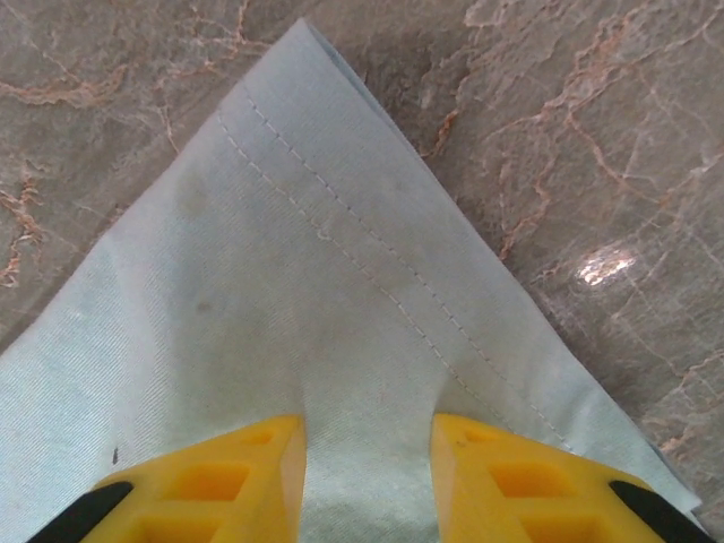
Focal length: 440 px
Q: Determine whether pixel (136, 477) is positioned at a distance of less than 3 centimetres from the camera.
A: No
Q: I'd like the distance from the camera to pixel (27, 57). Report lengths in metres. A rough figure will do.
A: Around 0.08 metres
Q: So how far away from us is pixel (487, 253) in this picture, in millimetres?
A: Around 90 millimetres
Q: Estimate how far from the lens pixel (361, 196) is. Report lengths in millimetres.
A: Around 83 millimetres
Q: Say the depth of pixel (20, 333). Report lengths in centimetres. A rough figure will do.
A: Around 11 centimetres
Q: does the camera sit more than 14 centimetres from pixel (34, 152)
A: No
